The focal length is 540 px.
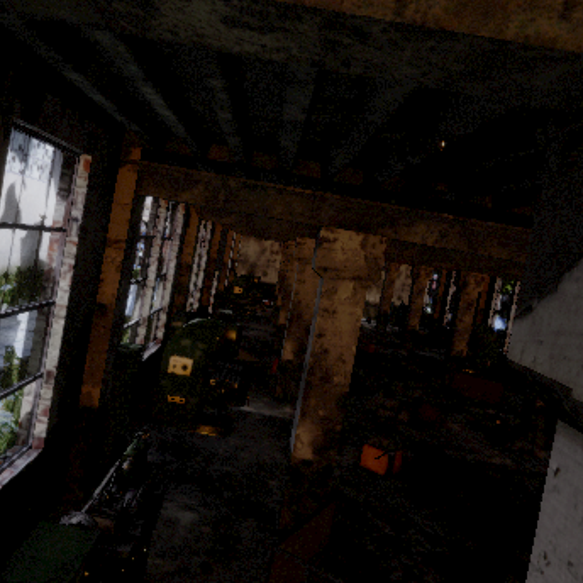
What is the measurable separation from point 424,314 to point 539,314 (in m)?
29.2

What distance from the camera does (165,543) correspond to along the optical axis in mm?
6343

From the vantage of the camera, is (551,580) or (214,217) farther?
(214,217)

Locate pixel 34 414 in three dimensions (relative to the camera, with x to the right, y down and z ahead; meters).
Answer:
(-2.74, 1.29, 5.66)

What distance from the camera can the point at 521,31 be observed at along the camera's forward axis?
823 mm

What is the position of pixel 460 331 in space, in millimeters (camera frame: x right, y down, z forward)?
(5707, 1310, 19124)

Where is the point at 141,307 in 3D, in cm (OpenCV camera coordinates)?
(-281, 28, 990)

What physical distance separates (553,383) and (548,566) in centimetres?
46

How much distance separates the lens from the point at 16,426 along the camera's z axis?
8857mm

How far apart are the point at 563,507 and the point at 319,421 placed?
5.76 m

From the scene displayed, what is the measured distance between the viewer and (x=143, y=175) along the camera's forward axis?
6.58 m

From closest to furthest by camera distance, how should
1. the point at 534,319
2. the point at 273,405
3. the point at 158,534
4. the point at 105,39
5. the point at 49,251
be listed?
the point at 534,319, the point at 105,39, the point at 49,251, the point at 158,534, the point at 273,405

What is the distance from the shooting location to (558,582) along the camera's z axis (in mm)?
1211

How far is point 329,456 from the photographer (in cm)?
692

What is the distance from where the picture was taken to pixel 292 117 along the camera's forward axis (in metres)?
3.82

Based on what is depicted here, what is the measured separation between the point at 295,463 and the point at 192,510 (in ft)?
5.11

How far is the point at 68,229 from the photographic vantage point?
5549 mm

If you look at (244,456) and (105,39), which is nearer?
(105,39)

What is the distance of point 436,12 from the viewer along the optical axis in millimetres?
814

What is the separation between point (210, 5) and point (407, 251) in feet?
40.6

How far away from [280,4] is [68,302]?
17.7 feet

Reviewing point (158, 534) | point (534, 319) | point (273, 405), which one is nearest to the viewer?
point (534, 319)
